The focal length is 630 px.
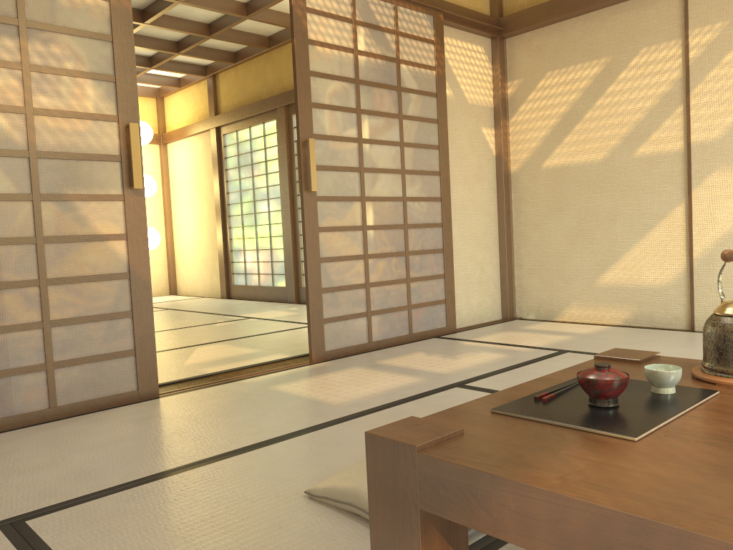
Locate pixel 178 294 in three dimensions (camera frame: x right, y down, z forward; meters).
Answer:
(-2.80, 0.29, 9.44)

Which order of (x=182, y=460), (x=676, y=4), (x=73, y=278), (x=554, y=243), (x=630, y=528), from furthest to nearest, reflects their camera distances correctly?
(x=554, y=243)
(x=676, y=4)
(x=73, y=278)
(x=182, y=460)
(x=630, y=528)

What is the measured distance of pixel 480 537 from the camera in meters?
1.47

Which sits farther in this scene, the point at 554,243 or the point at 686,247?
the point at 554,243

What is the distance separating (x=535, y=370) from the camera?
10.4 ft

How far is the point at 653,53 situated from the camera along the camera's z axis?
13.8 feet

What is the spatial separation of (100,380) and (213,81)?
6.13 meters

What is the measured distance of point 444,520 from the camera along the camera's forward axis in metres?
1.13

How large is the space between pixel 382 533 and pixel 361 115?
124 inches

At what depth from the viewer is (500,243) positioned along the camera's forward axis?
5.10 meters

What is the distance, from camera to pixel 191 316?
6.44m

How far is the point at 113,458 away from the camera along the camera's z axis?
216 centimetres

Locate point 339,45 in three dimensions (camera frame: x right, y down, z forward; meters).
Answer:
(-0.16, -1.38, 3.82)

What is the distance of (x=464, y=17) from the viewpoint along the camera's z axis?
4591mm

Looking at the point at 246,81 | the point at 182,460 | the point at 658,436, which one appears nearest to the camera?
the point at 658,436

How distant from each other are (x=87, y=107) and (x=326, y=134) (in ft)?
4.51

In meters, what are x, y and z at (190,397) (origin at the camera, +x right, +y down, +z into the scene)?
(-0.82, 0.58, 2.97)

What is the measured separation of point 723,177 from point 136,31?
5513mm

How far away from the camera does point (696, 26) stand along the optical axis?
3.99 m

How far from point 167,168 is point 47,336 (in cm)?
706

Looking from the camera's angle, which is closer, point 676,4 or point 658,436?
point 658,436

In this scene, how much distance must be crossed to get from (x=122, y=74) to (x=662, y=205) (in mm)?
3411

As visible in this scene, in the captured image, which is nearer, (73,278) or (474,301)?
(73,278)
